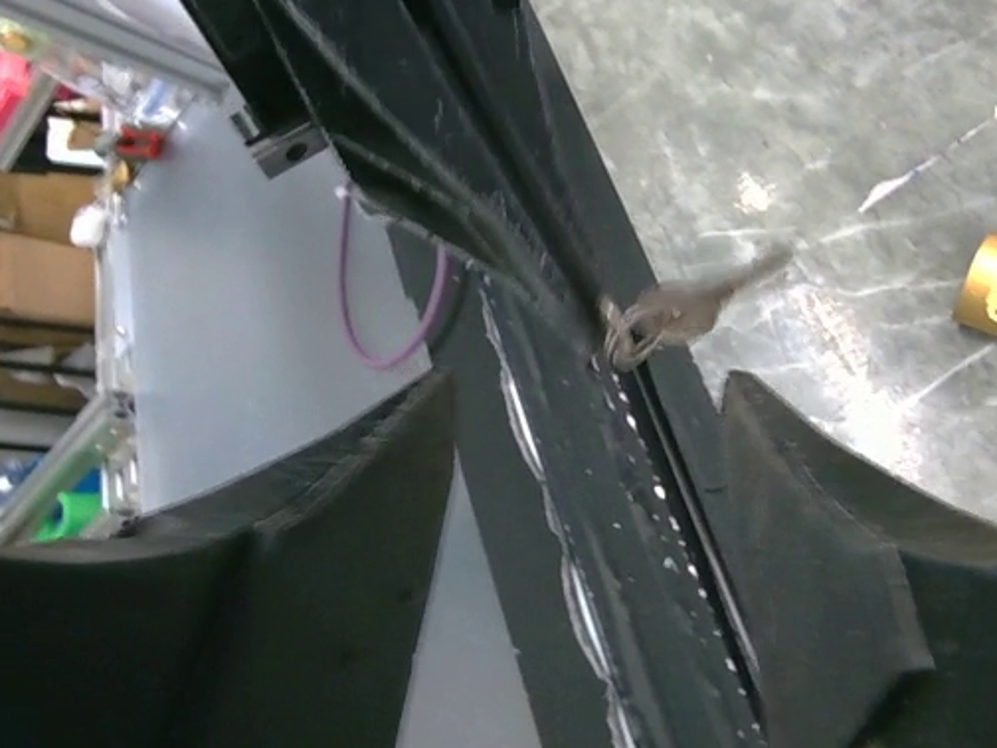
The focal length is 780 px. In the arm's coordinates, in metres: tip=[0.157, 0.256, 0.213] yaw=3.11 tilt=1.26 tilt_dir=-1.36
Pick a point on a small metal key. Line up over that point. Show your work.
Small metal key: at (655, 325)
Where the gripper would land: (921, 464)
Error right in the picture ≈ -0.001 m
Error up in the picture ≈ 0.017 m
Picture right, in the arm's axes = (cos(yaw), sin(yaw)) = (cos(3.11), sin(3.11)) = (-1.000, 0.032)
Picture up, in the arm's axes = (-sin(yaw), cos(yaw)) = (-0.032, -1.000)
Move = error right × picture right + error up × picture up = -0.001 × (-1.000, 0.032) + 0.017 × (-0.032, -1.000) = (0.000, -0.017) m
New position = tip + move = (0.157, 0.256) + (0.000, -0.017) = (0.157, 0.239) m
Length of the move = √(0.000² + (-0.017)²) = 0.017 m
Lined up to begin with (within 0.02 m)? 0.017 < 0.02, so yes
